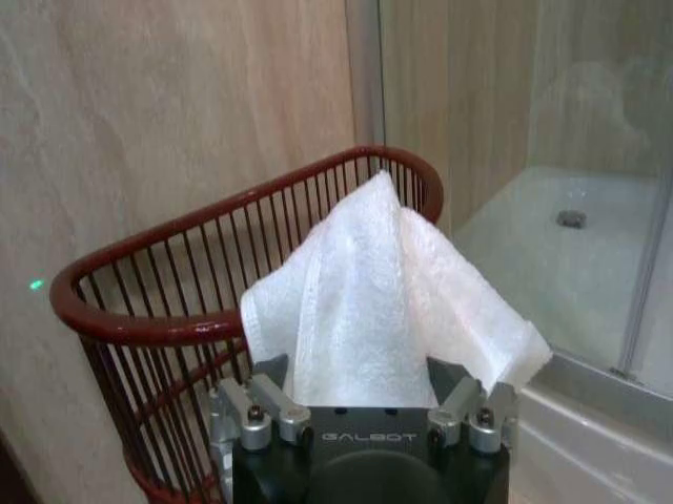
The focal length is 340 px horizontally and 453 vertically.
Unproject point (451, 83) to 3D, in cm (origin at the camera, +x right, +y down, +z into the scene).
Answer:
(14.7, -17.3, 46.0)

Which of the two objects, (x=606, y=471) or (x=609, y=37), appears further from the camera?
(x=606, y=471)

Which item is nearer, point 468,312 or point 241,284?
point 468,312

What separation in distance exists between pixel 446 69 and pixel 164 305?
418mm

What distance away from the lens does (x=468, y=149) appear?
0.472 m

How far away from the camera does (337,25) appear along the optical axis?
503mm

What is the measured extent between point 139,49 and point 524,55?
415mm

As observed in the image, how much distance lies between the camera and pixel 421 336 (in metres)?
0.205

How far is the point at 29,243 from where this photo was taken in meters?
0.307

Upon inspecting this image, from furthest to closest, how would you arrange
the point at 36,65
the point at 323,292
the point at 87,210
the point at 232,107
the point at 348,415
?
1. the point at 232,107
2. the point at 87,210
3. the point at 36,65
4. the point at 323,292
5. the point at 348,415

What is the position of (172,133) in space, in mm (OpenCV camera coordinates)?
(-185, -100, 374)

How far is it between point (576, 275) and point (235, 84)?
17.77 inches

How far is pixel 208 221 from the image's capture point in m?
0.393

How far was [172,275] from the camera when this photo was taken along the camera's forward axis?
391 millimetres

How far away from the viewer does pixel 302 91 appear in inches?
18.89

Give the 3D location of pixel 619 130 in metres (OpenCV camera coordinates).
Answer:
(0.286, -0.096, 0.352)

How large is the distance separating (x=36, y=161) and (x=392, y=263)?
1.056 feet

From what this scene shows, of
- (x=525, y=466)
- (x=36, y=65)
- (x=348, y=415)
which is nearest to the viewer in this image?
(x=348, y=415)

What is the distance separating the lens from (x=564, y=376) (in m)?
0.457

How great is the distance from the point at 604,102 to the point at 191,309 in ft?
1.598

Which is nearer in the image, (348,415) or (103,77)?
(348,415)

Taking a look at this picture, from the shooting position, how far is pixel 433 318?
0.214 meters

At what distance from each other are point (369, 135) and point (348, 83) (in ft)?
0.225
